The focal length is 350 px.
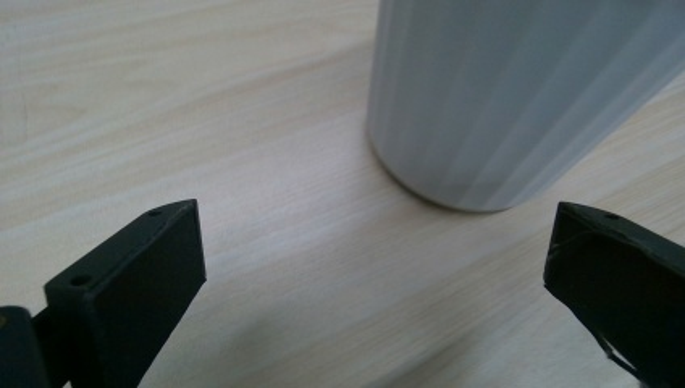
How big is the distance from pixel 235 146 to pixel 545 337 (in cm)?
13.8

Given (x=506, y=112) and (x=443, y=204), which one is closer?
(x=506, y=112)

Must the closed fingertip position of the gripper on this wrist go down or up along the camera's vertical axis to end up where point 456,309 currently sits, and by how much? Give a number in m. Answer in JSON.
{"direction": "down", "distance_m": 0.032}

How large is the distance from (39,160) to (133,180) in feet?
0.136

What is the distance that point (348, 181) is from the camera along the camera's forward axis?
0.474ft

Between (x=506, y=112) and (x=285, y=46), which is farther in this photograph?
(x=285, y=46)

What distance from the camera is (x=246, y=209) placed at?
13.7 centimetres

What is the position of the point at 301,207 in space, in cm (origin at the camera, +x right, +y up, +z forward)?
(-1.6, -0.5, 13.8)

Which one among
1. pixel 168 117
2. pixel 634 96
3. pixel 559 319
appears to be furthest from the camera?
pixel 168 117

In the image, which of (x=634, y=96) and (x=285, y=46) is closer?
(x=634, y=96)

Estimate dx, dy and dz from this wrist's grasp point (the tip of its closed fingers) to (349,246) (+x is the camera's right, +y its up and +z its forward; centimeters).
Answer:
(-0.7, -1.2, 1.8)

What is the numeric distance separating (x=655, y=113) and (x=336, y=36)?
0.536 feet

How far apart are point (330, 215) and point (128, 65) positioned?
0.424 ft

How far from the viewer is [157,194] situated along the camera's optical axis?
0.138 m

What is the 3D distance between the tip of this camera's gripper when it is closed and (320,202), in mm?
32

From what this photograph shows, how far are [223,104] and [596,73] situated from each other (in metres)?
0.142

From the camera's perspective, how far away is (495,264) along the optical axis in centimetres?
12.9

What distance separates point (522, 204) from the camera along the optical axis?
141 mm

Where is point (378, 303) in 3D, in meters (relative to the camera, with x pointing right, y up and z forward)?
(0.013, -0.038, 0.122)

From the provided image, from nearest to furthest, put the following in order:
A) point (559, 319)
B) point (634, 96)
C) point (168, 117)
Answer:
point (634, 96) → point (559, 319) → point (168, 117)

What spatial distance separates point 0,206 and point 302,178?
4.52 inches

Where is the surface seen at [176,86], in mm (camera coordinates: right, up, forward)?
(-79, 52, 167)

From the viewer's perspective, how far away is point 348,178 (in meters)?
0.145

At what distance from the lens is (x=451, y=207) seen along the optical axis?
0.444ft

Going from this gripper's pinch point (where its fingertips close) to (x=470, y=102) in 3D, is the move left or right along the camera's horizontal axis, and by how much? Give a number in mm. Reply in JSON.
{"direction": "right", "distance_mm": 25}

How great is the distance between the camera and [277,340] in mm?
114

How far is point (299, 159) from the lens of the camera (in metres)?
0.149
